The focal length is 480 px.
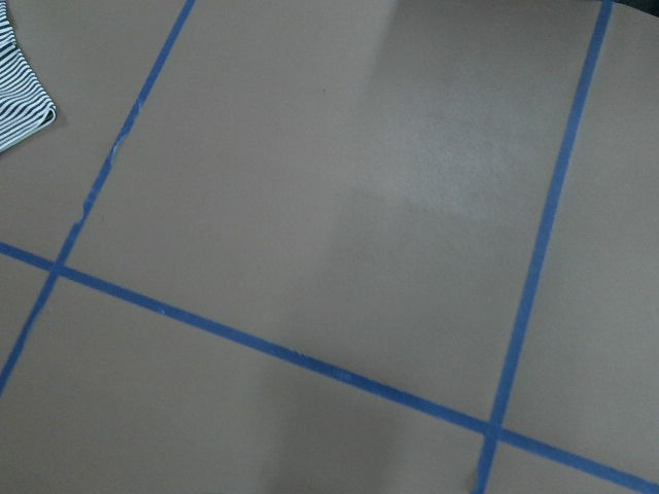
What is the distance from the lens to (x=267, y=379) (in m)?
0.394

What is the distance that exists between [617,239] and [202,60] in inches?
16.56

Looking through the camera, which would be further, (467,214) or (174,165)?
(174,165)

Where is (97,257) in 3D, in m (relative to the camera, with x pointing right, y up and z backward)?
(-0.214, -0.011, -0.437)

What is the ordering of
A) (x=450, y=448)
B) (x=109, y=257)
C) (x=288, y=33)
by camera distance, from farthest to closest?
(x=288, y=33) > (x=109, y=257) > (x=450, y=448)

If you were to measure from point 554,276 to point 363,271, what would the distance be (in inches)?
6.18

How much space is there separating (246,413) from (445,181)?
26.0cm

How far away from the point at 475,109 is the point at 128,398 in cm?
39.8

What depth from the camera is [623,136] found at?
418mm

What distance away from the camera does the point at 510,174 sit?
1.377ft

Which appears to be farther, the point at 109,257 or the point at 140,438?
the point at 109,257

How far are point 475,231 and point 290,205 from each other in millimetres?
164

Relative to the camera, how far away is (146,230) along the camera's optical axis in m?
0.440

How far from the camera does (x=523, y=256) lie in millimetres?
400

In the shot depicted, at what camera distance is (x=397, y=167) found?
0.432m

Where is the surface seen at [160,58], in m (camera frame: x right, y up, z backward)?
(-0.175, 0.193, -0.489)

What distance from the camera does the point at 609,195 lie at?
1.332 ft

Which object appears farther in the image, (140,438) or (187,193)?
(187,193)

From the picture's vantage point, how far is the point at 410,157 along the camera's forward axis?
0.433 metres

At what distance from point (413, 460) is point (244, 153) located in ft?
0.995

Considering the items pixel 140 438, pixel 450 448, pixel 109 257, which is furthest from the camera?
pixel 109 257

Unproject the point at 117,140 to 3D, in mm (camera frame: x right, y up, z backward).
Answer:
(-209, 103, -467)

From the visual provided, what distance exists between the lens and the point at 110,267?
0.433 meters
